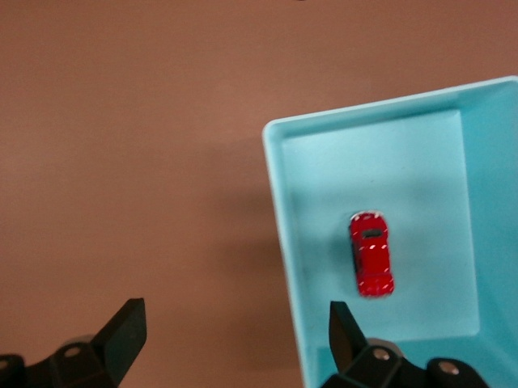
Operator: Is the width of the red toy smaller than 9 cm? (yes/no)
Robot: Yes.
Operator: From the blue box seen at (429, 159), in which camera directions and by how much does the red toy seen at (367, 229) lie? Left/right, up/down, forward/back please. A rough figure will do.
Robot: Left by 8 cm, then down by 9 cm, then back by 1 cm.
